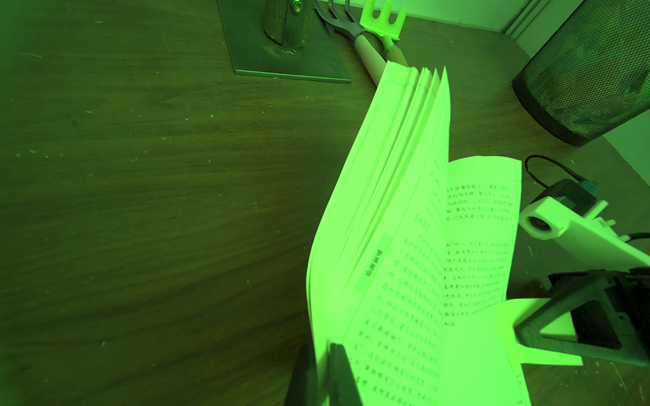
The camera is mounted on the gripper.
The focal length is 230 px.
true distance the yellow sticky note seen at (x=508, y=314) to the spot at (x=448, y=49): 45.1 cm
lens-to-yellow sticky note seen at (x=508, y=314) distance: 20.4 cm
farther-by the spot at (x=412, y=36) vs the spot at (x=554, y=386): 21.4 cm
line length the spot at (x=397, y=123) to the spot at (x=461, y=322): 15.6 cm
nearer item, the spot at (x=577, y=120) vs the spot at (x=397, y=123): the spot at (x=397, y=123)
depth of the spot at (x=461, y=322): 18.3 cm
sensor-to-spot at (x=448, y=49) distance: 43.6 cm
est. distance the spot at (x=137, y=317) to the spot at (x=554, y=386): 32.7 cm
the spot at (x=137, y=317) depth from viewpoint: 13.5 cm
